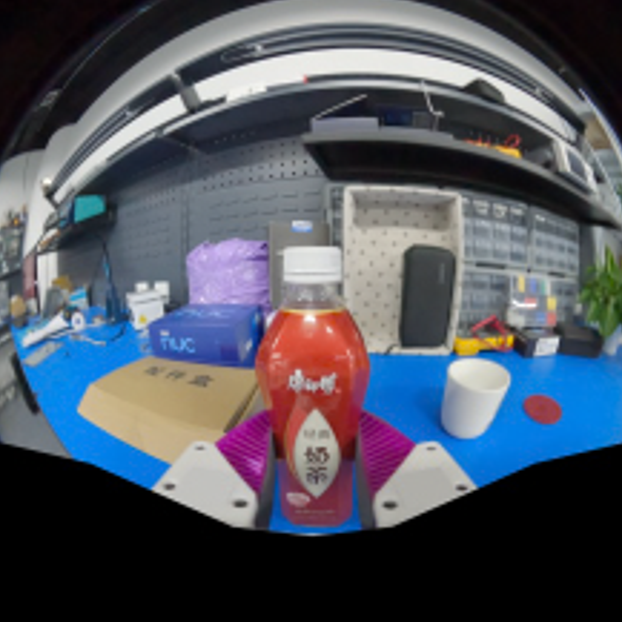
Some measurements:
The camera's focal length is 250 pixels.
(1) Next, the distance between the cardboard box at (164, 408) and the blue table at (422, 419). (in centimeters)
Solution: approx 32.7 cm
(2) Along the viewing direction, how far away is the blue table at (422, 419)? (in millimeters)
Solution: Depth: 298 mm.
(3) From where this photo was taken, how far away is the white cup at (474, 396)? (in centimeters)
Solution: 21.6 cm, roughly.
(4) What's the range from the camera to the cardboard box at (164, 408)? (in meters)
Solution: I'd estimate 0.227 m.
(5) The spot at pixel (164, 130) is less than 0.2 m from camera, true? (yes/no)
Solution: no
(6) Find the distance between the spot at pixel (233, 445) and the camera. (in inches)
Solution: That's 3.9 in.
